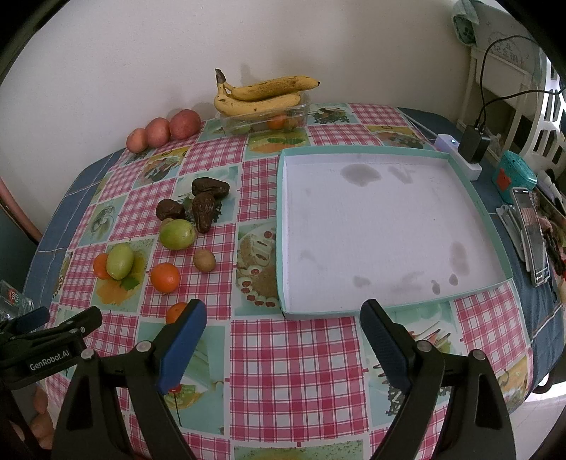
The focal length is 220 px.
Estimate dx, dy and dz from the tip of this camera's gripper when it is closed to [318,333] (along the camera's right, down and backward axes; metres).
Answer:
(0.033, 0.048, -0.060)

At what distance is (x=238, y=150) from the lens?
0.358 metres

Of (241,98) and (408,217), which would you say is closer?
(408,217)

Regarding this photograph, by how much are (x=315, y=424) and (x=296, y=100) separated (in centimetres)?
49.0

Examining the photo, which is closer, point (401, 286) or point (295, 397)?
point (295, 397)

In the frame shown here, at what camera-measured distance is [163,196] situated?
328 millimetres

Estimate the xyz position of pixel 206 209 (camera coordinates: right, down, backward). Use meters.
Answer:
(-0.096, -0.043, -0.262)

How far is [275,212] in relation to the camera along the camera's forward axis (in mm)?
276

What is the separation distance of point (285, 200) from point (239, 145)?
0.594ft

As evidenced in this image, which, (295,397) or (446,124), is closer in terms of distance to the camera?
(295,397)

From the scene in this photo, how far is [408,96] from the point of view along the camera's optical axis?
419 mm

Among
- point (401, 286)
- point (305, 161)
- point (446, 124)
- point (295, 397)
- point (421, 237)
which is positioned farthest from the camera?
point (446, 124)

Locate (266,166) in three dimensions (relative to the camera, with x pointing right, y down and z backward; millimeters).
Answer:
(-24, -119, -324)

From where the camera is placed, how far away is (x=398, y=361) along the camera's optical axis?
0.064 meters

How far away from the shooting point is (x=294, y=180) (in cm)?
29.7

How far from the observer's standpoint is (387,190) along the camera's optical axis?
269 millimetres

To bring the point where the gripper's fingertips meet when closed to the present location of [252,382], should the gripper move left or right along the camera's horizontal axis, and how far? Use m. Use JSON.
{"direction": "left", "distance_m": 0.029}

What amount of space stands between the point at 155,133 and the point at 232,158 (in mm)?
264

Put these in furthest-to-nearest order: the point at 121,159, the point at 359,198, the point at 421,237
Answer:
the point at 121,159
the point at 359,198
the point at 421,237

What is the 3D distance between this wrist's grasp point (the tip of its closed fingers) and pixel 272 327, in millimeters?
83

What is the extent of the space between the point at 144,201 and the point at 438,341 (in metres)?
0.475

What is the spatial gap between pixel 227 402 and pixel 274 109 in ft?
1.429

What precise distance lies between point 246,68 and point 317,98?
19.4cm

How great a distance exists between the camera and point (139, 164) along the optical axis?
0.411 meters

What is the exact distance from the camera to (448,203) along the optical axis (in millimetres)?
247

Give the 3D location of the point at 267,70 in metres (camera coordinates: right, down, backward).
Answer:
(-0.035, -0.412, -0.398)

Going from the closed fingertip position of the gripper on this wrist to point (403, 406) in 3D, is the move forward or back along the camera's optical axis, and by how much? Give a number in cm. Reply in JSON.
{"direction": "back", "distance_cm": 8.7}
